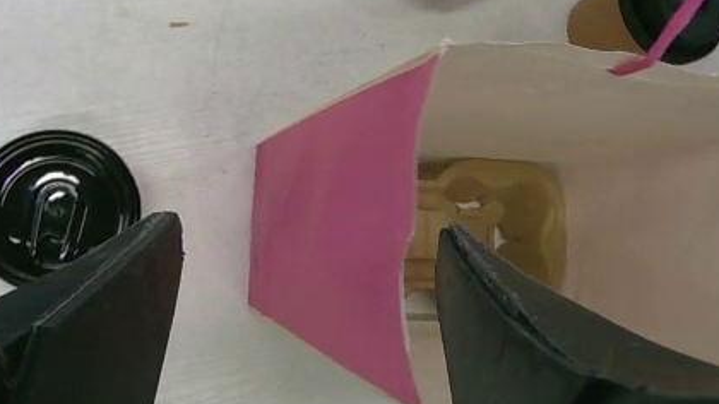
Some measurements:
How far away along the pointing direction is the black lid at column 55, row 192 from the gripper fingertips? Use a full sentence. Along where the gripper points, the separation between its tips and the black lid at column 55, row 192 is 140 millimeters.
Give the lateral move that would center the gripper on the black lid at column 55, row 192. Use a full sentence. Seen from the wrist camera, the black lid at column 55, row 192 is offset from the fingertips by 151 millimeters left.
